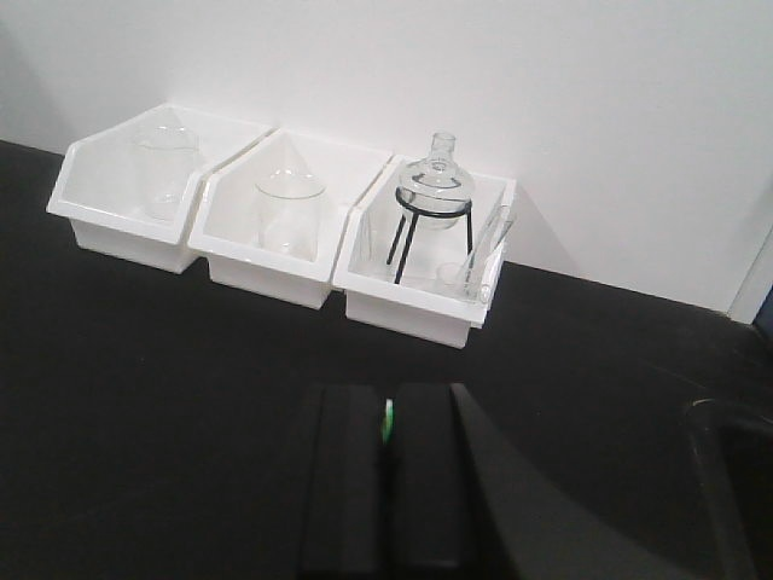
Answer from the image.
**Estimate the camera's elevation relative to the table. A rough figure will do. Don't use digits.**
Thirty-eight centimetres

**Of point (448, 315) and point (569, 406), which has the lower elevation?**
Point (569, 406)

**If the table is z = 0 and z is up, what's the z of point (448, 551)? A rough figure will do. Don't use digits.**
Thirty-one centimetres

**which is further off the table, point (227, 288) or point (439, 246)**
Point (439, 246)

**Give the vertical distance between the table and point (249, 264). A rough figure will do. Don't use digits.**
Four centimetres

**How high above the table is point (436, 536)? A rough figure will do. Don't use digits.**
Thirty-one centimetres

